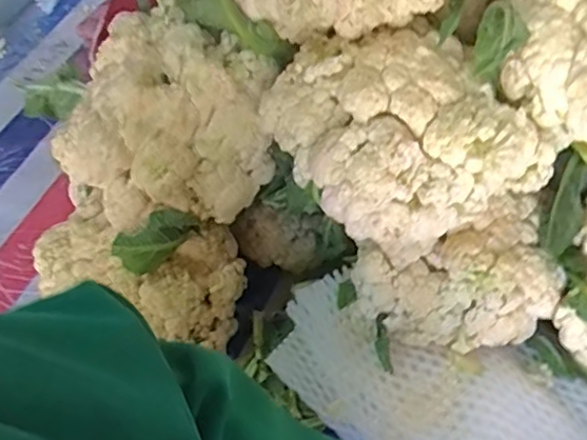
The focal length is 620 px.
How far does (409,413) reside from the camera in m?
0.482

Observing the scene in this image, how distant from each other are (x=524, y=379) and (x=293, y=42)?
13.10 inches

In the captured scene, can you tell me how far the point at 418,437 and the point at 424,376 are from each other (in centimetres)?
5.0

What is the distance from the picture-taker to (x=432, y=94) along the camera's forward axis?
0.448 m

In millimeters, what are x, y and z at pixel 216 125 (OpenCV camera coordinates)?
(-57, -69, 485)

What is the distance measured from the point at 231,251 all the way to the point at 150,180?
3.90 inches

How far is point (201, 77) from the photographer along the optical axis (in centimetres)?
48.5

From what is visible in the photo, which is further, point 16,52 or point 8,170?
point 16,52

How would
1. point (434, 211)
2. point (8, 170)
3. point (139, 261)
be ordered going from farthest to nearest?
point (8, 170)
point (139, 261)
point (434, 211)

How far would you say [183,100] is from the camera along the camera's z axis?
0.487 meters

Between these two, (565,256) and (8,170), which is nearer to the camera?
(565,256)

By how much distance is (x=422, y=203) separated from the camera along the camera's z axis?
0.432 metres

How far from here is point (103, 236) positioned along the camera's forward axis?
53.4cm

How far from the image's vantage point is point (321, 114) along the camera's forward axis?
460 mm

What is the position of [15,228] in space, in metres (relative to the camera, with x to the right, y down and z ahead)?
(-0.308, 0.014, 0.703)

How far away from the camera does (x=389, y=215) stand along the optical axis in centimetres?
42.3

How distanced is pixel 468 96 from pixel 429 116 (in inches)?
1.28

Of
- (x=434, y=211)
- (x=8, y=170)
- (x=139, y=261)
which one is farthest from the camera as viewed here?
(x=8, y=170)

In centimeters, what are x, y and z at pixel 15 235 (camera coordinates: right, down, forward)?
(-30.6, 2.1, 69.6)

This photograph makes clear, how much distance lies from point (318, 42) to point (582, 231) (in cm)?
25.1

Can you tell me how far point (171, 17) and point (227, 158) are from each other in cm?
13.7

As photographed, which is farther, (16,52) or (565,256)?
(16,52)

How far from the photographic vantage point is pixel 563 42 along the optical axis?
0.422 meters
